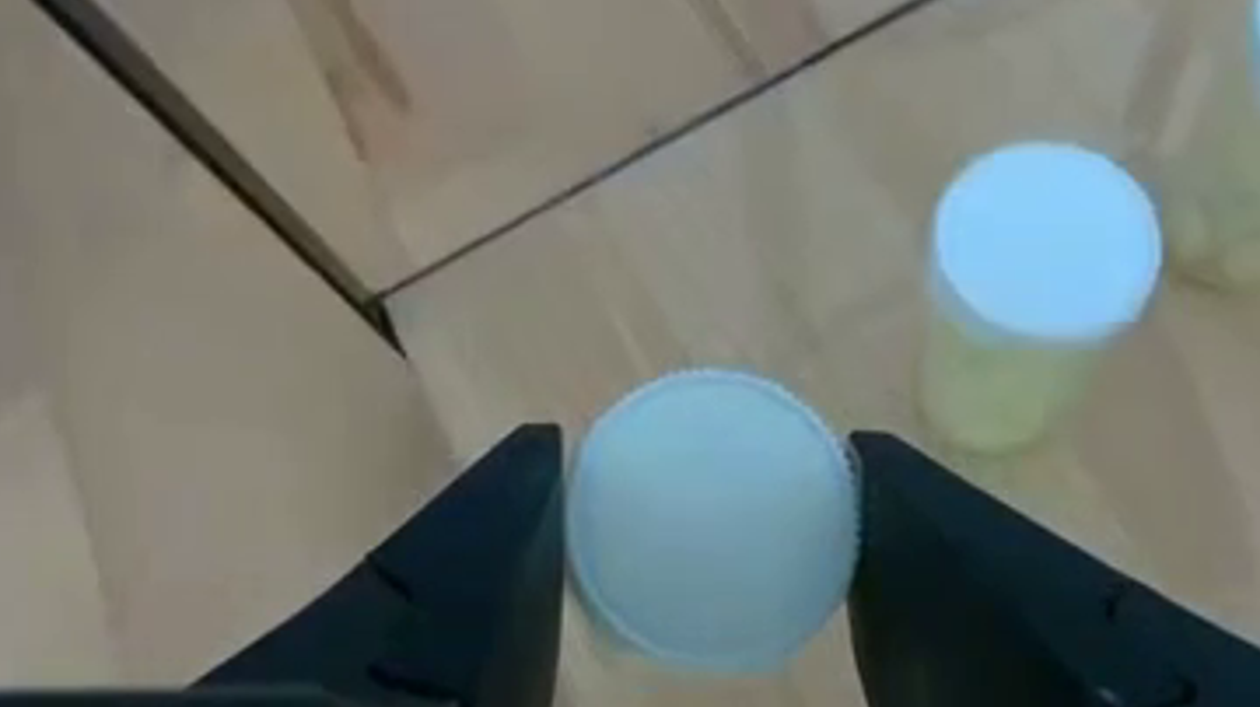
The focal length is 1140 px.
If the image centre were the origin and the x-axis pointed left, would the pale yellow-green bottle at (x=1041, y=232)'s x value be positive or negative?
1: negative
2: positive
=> 1
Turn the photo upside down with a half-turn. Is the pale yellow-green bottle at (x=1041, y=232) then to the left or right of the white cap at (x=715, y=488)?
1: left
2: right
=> 1
